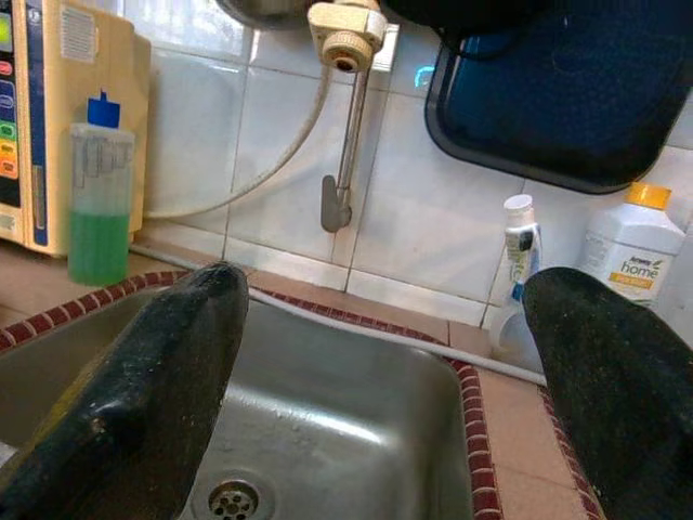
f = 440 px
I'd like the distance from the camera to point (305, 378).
roughly 557 mm
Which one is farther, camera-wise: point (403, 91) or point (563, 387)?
point (403, 91)
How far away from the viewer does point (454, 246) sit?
roughly 575 mm
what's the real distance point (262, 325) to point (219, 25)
roughly 402 mm
